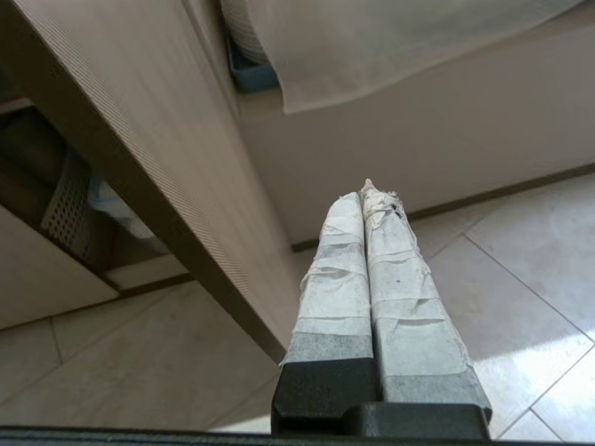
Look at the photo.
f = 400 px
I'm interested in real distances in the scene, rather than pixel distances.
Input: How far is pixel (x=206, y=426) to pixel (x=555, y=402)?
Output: Approximately 66.3 cm
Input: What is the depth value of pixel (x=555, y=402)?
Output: Approximately 67.6 cm
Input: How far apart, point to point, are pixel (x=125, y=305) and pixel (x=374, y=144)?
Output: Approximately 72.7 cm
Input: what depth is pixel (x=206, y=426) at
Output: Approximately 80.5 cm
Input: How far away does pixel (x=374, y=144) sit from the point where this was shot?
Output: Approximately 73.7 cm
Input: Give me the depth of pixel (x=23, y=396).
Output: Approximately 94.1 cm
